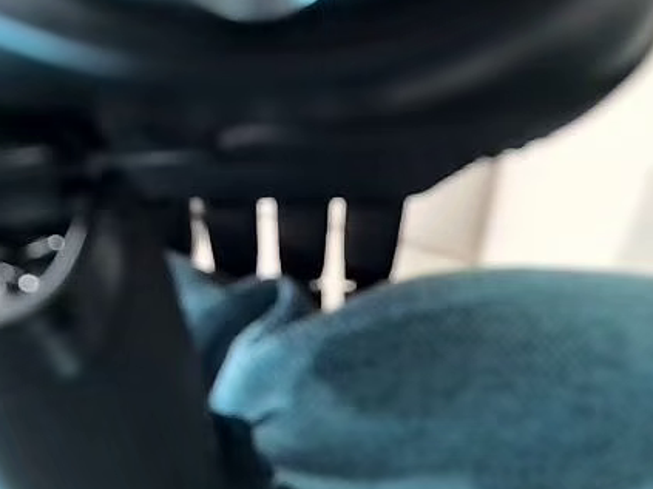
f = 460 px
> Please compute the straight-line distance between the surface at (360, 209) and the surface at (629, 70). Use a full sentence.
Going straight from the surface at (360, 209) to the surface at (629, 70) covers 4.9 centimeters.
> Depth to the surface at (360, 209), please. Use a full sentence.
The surface at (360, 209) sits 10.1 centimeters from the camera.
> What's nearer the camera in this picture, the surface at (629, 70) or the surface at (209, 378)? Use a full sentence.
Measured from the camera, the closer of the surface at (629, 70) and the surface at (209, 378) is the surface at (629, 70).
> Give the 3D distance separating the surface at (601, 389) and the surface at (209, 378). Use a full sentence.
The distance from the surface at (601, 389) to the surface at (209, 378) is 8.8 centimeters.
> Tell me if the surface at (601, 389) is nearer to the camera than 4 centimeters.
No
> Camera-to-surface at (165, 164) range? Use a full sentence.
From where the picture was taken, the surface at (165, 164) is about 6.5 centimeters away.
